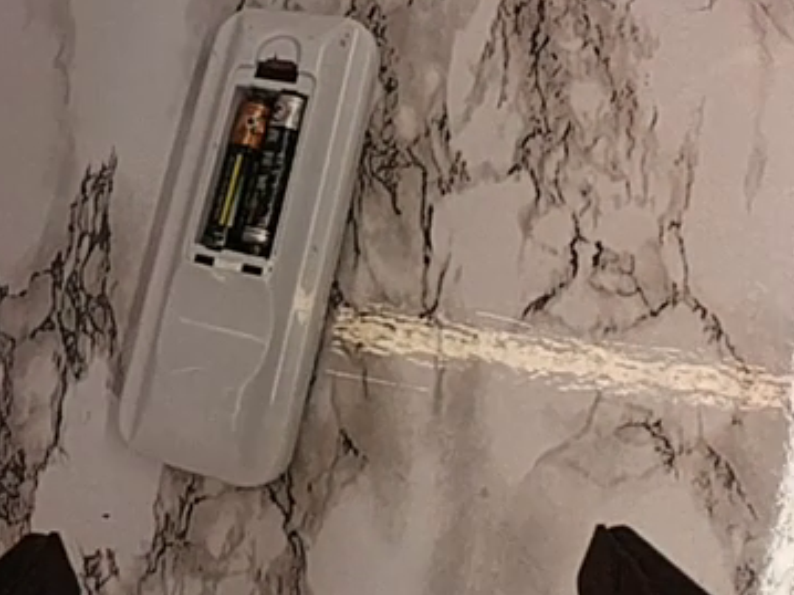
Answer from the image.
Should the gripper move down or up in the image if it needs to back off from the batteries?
Down
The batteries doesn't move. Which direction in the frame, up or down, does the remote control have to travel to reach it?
Up
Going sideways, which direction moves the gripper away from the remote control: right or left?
Right
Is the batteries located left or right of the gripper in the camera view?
Left
